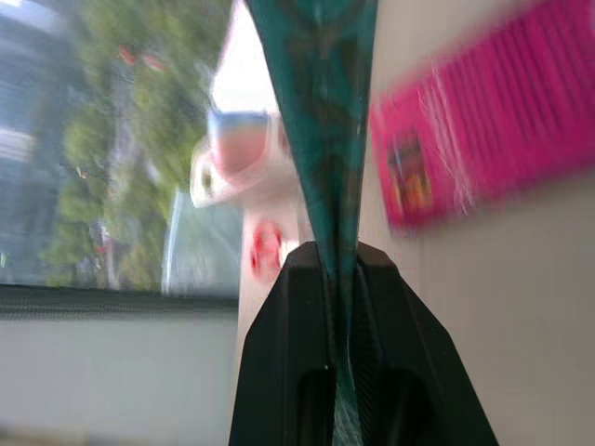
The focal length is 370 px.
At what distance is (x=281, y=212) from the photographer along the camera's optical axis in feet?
1.812

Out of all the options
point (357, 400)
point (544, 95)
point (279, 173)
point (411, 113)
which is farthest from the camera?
point (279, 173)

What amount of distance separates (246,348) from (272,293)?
12 mm

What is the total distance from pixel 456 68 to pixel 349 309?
13.64 inches

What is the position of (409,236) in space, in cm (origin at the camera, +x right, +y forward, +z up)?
(10.9, 35.6, -1.1)

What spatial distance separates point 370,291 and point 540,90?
1.010 ft

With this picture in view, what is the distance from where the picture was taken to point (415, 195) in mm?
358

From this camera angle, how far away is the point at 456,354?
0.062m

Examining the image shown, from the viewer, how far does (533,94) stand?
0.954ft

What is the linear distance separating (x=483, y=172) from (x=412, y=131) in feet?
0.293

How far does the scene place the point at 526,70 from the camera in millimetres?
298

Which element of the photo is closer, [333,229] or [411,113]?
[333,229]

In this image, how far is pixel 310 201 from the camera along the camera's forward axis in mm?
73

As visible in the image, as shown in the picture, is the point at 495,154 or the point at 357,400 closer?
the point at 357,400

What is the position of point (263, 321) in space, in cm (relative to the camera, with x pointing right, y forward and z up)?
(-0.6, 6.5, -1.7)

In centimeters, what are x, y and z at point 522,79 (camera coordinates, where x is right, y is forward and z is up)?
(18.7, 29.9, 12.1)

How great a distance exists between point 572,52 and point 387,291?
0.318m

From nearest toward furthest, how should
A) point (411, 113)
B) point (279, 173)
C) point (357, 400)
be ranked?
point (357, 400) < point (411, 113) < point (279, 173)

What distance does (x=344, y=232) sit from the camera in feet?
0.242

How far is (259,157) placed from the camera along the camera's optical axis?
460 mm

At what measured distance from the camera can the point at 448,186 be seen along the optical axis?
1.089 ft
